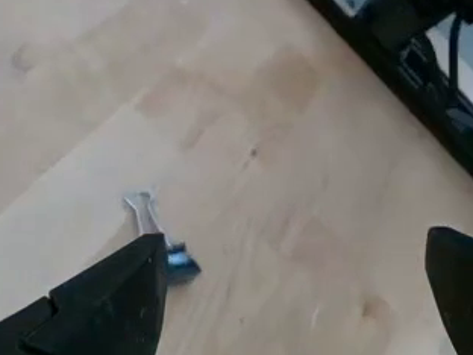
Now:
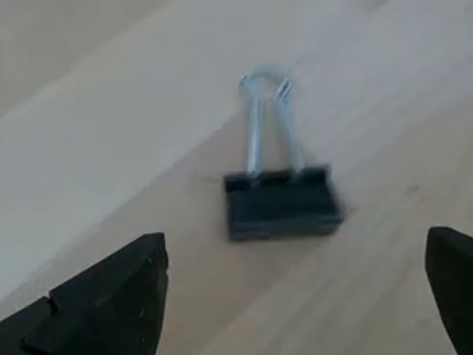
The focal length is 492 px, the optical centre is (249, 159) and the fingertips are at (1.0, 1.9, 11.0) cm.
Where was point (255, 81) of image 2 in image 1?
[134, 198]
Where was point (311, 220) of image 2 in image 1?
[183, 271]
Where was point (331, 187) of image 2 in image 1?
[188, 253]
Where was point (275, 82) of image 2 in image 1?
[144, 198]
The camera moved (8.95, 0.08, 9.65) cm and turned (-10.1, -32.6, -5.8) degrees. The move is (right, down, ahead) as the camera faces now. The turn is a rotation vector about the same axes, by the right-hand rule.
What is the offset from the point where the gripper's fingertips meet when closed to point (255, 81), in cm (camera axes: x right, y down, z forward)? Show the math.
Same point in image 1: (134, 198)
Lens distortion: small
With the camera's turn undone = (134, 198) rotated by (10.1, 32.6, 5.8) degrees = (424, 111)
Shift in x = 424 - 255 = 169 px
Pixels from centre = 424 - 249 = 175 px
Depth = (focal length × move right - pixels from centre × move ahead) / shift = (492 × 8.95 - 175 × 9.65) / 169 = (4403.4 - 1688.75) / 169 = 2714.65 / 169 = 16.1 cm
Right of the camera = (x - centre x) × depth / focal length = (255 - 249) × 16.1 / 492 = 0.2 cm
Down from the camera = (y - centre y) × depth / focal length = (81 - 159) × 16.1 / 492 = -2.6 cm
From the fingertips = (right, down, depth) - fingertips = (0.2, -2.6, 16.1) - (1.0, 1.9, 11.0) = (-0.8, -4.5, 5.1) cm
Is that point where the fingertips would close? no
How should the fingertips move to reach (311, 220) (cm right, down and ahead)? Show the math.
Same point in image 1: (183, 271)
Lens distortion: small
With the camera's turn undone = (183, 271) rotated by (10.1, 32.6, 5.8) degrees = (469, 193)
Shift in x = 469 - 311 = 158 px
Pixels from centre = 469 - 249 = 220 px
Depth = (focal length × move right - pixels from centre × move ahead) / shift = (492 × 8.95 - 220 × 9.65) / 158 = (4403.4 - 2123) / 158 = 2280.4 / 158 = 14.4 cm
Right of the camera = (x - centre x) × depth / focal length = (311 - 249) × 14.4 / 492 = 1.8 cm
Down from the camera = (y - centre y) × depth / focal length = (220 - 159) × 14.4 / 492 = 1.8 cm
From the fingertips = (right, down, depth) - fingertips = (1.8, 1.8, 14.4) - (1.0, 1.9, 11.0) = (0.8, -0.1, 3.4) cm
Is that point where the fingertips would close? no
